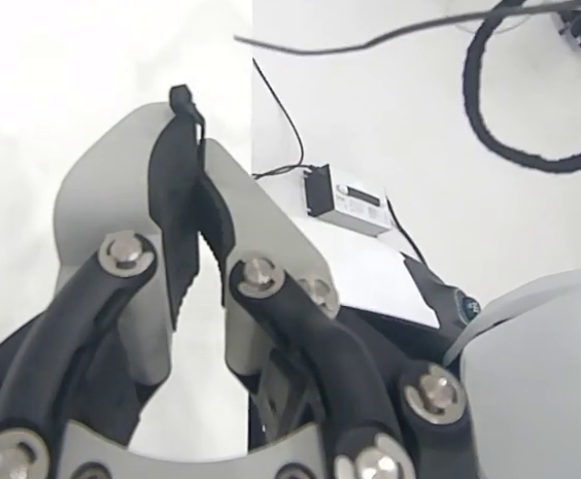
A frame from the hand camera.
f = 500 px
Prompt: What's the distance to pixel (x=541, y=53) from the camera position, in feet?
Response: 11.6 feet

Prompt: Give me the range from the camera to pixel (x=437, y=42). Report lengths in feet.
Response: 8.1 feet

Prompt: Which sits closer to the camera, pixel (x=94, y=333) or pixel (x=429, y=124), in this frame?
Response: pixel (x=94, y=333)

